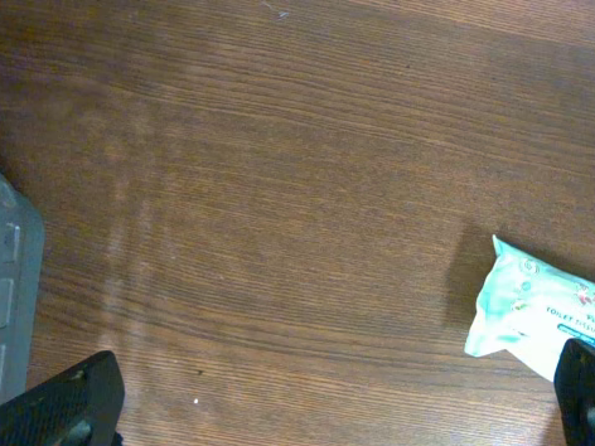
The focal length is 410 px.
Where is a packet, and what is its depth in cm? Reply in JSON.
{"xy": [543, 308], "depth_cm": 26.5}
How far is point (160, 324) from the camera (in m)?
0.282
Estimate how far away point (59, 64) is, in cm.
30.2
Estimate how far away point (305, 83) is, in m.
0.311
